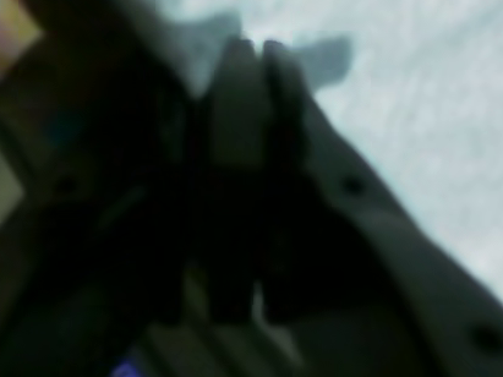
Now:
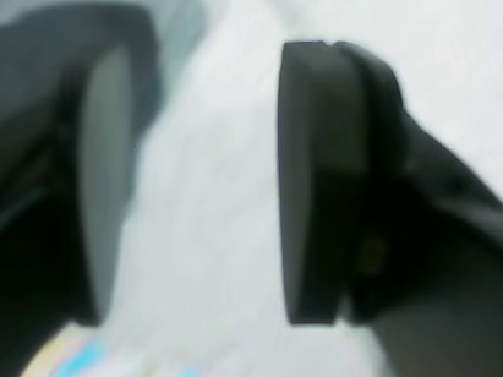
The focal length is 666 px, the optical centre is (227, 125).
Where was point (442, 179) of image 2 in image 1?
on the gripper
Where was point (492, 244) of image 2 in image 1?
on the gripper
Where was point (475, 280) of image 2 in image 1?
on the gripper
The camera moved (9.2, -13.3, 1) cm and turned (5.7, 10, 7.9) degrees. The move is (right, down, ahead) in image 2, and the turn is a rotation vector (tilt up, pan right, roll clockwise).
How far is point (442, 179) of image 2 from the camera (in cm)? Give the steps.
Match in image 1: it moves with the camera, so can't triangulate
Depth: about 8.4 cm
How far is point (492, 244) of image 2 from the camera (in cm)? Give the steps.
Match in image 1: it moves with the camera, so can't triangulate
Depth: about 7.2 cm
